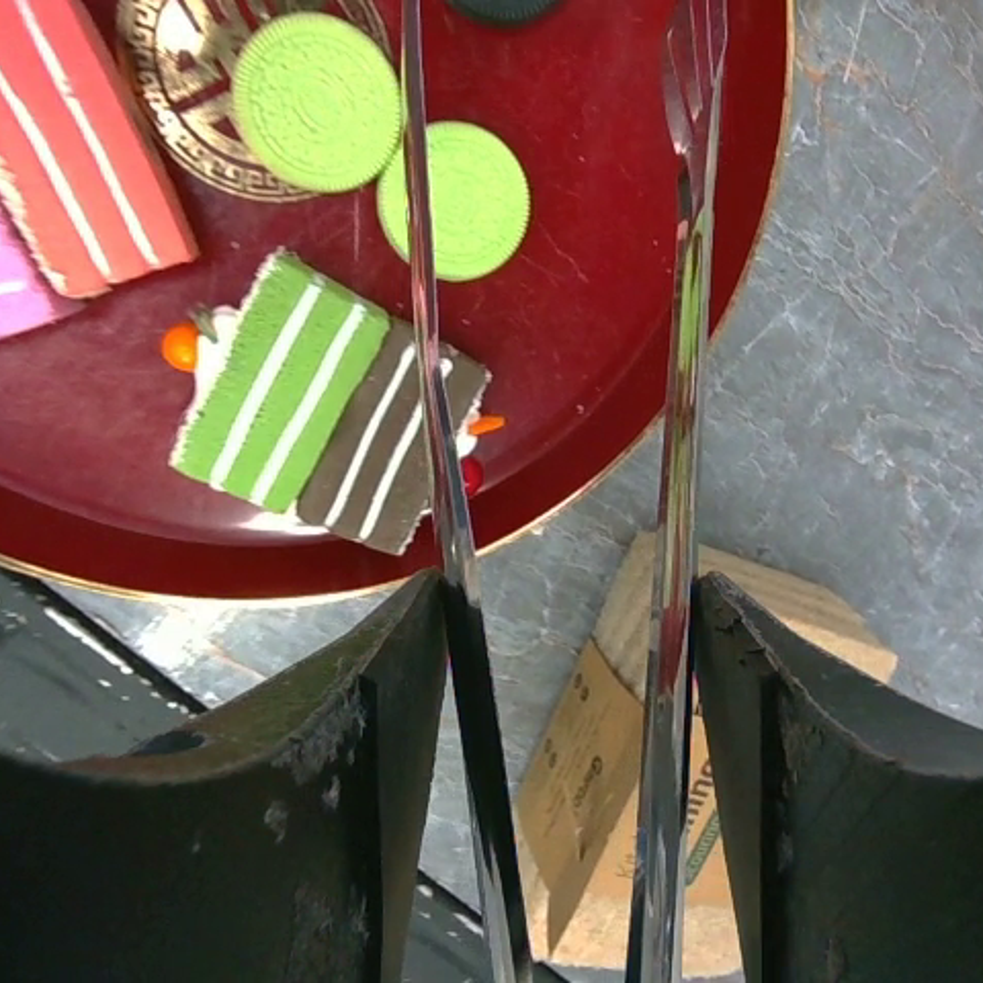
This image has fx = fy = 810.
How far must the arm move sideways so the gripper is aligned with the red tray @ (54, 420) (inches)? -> 5.8in to the left, approximately.
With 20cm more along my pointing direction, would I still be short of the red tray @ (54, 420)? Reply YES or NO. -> NO.
